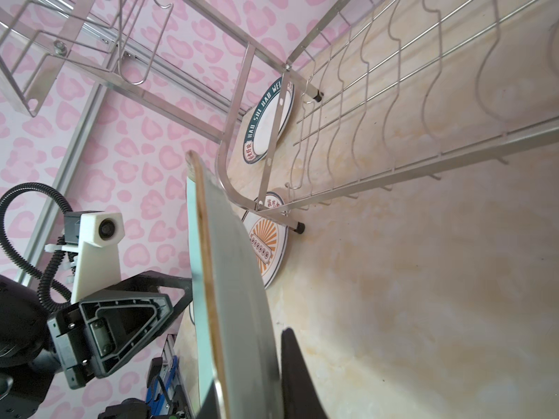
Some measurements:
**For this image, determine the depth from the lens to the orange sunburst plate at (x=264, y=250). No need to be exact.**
41 centimetres.

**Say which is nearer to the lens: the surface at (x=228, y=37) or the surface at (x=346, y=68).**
The surface at (x=346, y=68).

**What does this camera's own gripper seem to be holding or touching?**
Apparently a pale plate-like object with a brown rim

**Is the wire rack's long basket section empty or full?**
It looks empty

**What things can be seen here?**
Wire rack, plates, a robot arm with a gripper, heart-patterned backdrop, marbled tabletop

